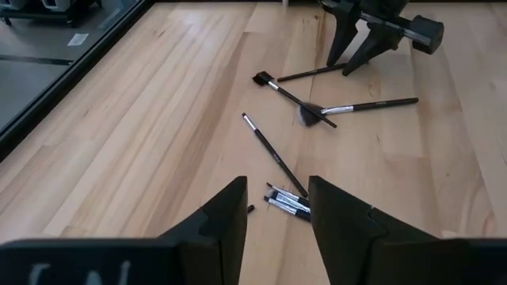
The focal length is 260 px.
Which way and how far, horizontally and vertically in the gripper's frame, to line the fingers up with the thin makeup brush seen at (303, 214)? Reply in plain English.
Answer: Go 3.6 centimetres to the right and 9.4 centimetres down.
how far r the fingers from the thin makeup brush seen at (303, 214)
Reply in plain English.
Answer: Distance is 15.2 centimetres.
